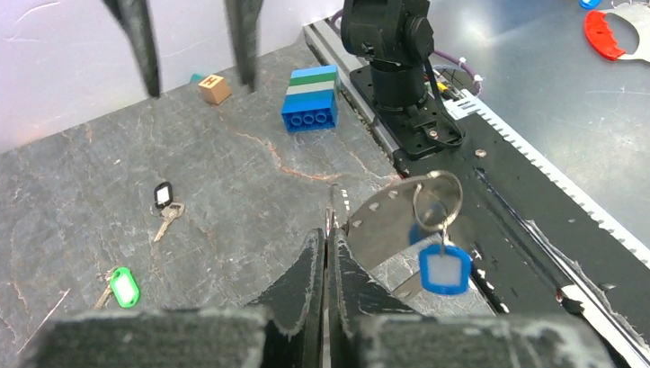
What's the camera's distance to pixel (626, 327)?
Answer:
26.6 cm
Give me the depth of pixel (390, 2).
Answer:
36.9 cm
Estimate the true distance between pixel (601, 291) and pixel (390, 2).
Answer:
30.3 cm
Is it pixel (117, 91) or pixel (601, 291) that's farther from the camera?
Answer:
pixel (117, 91)
does pixel (56, 271) sit closer to the lens than pixel (459, 222) does
Answer:
nope
So how far away from us is pixel (645, 364) in this picture?
Answer:
25.1 cm
How much is the distance from pixel (645, 364) to pixel (459, 222)?
Answer:
16.2 cm
